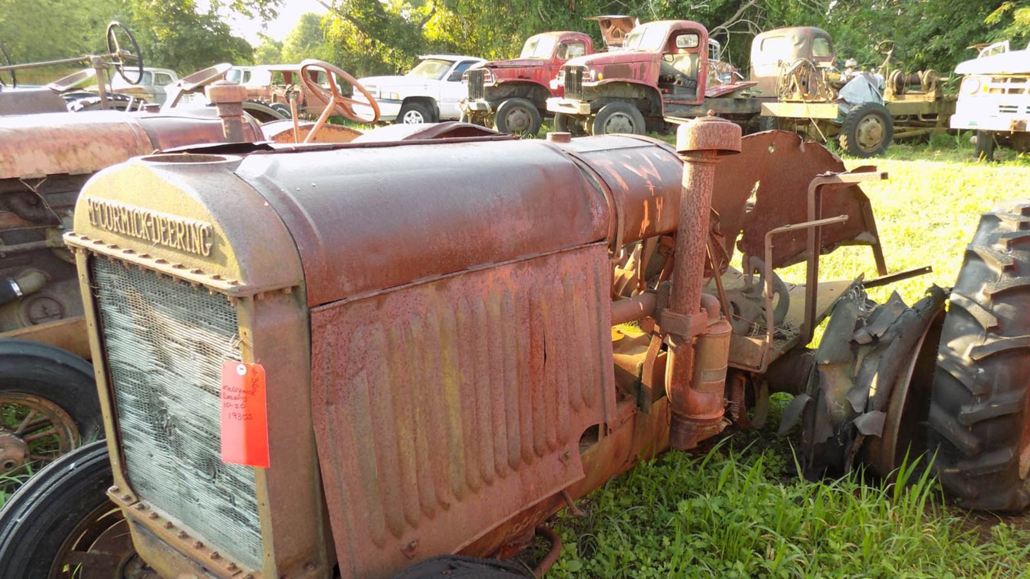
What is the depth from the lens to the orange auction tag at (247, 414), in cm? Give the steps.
Edges: (241, 361), (245, 465)
Actual size across the line of sight ~ 18.8 cm
Size in pixels = sqrt((245 - 241)**2 + (465 - 361)**2) = 104 px
Focal length ~ 750 px
Distance = focal length * actual size / size in pixels = 750 * 18.8 / 104 = 135.6 cm
